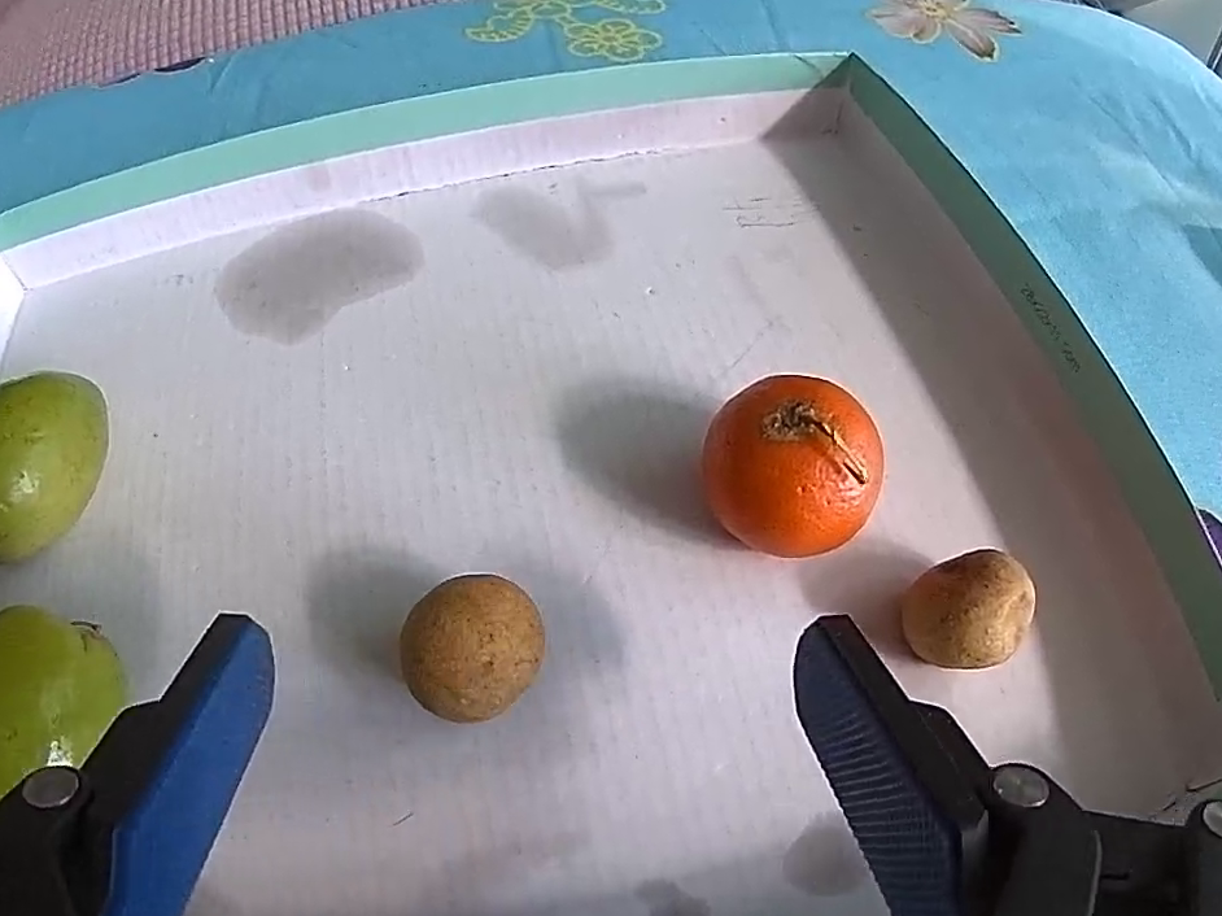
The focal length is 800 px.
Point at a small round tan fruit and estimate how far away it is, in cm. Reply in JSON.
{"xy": [470, 637], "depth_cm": 12.5}
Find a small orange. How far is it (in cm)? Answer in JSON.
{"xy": [794, 456], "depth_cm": 13.3}
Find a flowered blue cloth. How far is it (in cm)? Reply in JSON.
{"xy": [1198, 251], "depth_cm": 19.5}
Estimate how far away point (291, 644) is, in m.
0.148
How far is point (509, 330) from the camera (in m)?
0.192
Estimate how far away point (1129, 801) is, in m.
0.111
